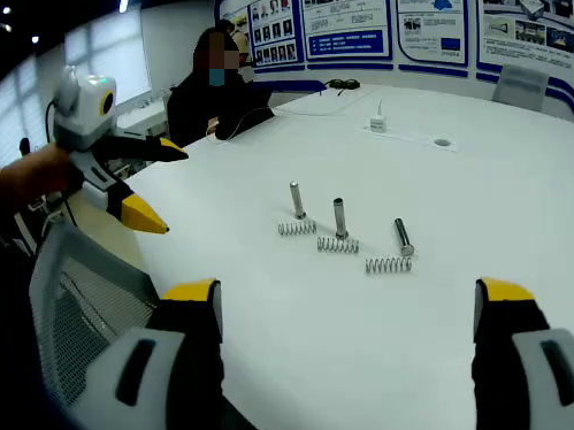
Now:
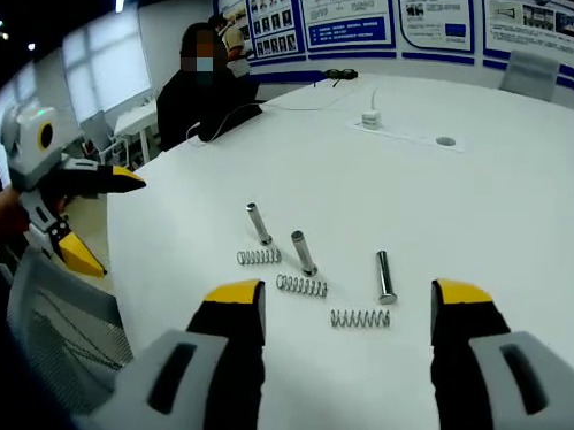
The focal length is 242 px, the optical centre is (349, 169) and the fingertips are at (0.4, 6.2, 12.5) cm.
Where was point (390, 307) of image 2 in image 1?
[410, 256]
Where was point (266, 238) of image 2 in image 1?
[301, 213]
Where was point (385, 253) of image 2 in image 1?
[400, 220]
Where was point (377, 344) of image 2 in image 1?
[403, 283]
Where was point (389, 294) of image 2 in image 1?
[408, 246]
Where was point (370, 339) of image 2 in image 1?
[397, 281]
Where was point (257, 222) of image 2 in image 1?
[296, 199]
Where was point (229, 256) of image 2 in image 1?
[270, 229]
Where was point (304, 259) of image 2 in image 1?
[340, 224]
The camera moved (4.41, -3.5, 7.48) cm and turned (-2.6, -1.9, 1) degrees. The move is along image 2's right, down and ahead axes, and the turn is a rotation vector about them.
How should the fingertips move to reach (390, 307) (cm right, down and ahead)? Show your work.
Same point in image 1: (410, 256)
Lens distortion: too large to triangulate
Depth ≈ 19.4 cm
Right of the camera ≈ 3.8 cm
Down from the camera ≈ 12.7 cm
From the fingertips = (right, down, depth) − fingertips = (3.8, 12.7, 19.4) − (0.4, 6.2, 12.5) = (3.4, 6.5, 6.9) cm
Would the fingertips close on that exact spot? no
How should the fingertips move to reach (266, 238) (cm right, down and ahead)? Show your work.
Same point in image 1: (301, 213)
Lens distortion: too large to triangulate
Depth ≈ 27.3 cm
Right of the camera ≈ -10.1 cm
Down from the camera ≈ 8.4 cm
From the fingertips = (right, down, depth) − fingertips = (-10.1, 8.4, 27.3) − (0.4, 6.2, 12.5) = (-10.5, 2.2, 14.8) cm
Would the fingertips close on that exact spot? no
